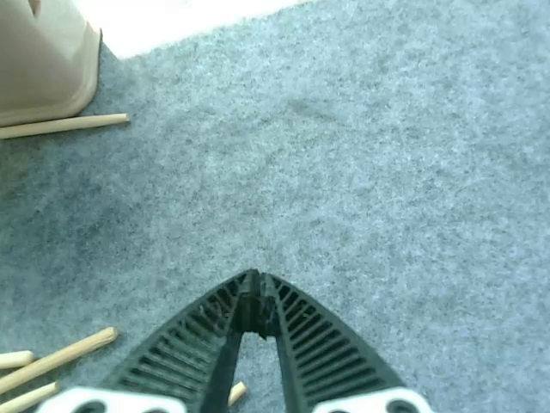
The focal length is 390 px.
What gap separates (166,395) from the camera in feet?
0.258

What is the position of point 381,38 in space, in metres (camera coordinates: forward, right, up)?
(0.207, 0.051, 0.090)

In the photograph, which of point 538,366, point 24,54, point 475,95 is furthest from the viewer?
point 475,95

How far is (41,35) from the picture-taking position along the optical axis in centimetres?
17.0

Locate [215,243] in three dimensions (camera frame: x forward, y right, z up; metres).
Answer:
(0.170, -0.031, -0.016)

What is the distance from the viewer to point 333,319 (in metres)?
0.102

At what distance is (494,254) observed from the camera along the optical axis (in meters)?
0.161

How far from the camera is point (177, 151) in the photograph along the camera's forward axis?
0.189 metres

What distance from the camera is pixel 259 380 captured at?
14.8cm

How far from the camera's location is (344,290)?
159mm

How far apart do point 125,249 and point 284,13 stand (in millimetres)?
153

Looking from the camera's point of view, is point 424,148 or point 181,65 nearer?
point 424,148

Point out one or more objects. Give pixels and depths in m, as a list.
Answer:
- chopstick [64,126]: 0.194 m

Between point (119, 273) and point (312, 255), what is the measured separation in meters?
0.084

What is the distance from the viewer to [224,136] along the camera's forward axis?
191mm

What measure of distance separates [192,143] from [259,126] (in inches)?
1.36

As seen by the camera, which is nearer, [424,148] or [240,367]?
[240,367]

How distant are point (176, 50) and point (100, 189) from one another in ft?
0.288
